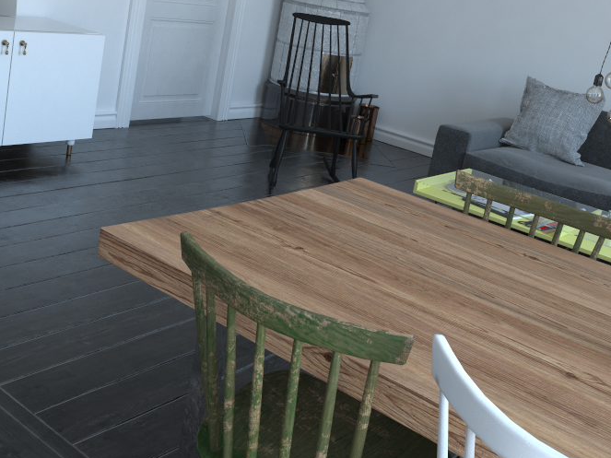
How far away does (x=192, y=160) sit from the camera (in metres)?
5.06

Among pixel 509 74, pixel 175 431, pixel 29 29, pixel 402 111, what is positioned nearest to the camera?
pixel 175 431

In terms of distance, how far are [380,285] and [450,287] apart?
0.54 ft

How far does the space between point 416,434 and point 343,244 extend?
0.43 metres

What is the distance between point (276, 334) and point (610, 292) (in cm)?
88

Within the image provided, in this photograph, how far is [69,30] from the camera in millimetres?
8845

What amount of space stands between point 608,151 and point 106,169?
3.14 meters

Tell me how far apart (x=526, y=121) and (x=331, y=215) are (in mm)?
3524

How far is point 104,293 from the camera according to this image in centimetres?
307

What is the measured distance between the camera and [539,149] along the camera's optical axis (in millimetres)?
5241

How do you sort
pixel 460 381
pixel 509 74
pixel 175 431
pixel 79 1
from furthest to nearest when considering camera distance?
pixel 509 74, pixel 79 1, pixel 175 431, pixel 460 381

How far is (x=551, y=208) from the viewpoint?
7.31 ft

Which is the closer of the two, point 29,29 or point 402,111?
point 402,111

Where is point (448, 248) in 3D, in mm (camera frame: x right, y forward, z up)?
(343, 2003, -43)

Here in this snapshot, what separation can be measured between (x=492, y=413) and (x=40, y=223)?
2.91 m

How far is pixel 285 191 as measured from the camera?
481cm

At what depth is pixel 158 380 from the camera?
2575 mm

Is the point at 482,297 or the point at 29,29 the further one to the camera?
the point at 29,29

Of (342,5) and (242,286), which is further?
(342,5)

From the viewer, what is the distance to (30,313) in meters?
2.81

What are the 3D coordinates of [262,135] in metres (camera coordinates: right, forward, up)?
(-0.33, 6.10, 0.70)

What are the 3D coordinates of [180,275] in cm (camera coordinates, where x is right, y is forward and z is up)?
(-24, 156, -9)

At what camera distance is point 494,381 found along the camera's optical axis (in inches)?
54.4
